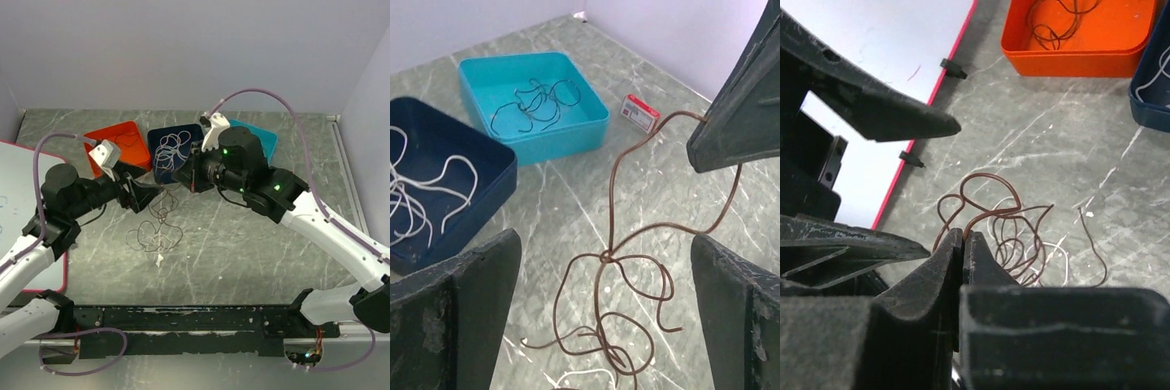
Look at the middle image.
Q: the teal tray at (560, 138) how wide
A) 0.290 m
B) 0.132 m
C) 0.195 m
A: C) 0.195 m
Q: How far does the teal tray at (560, 138) lie from the point of view of this shot?
A) 1.045 m
B) 0.504 m
A: B) 0.504 m
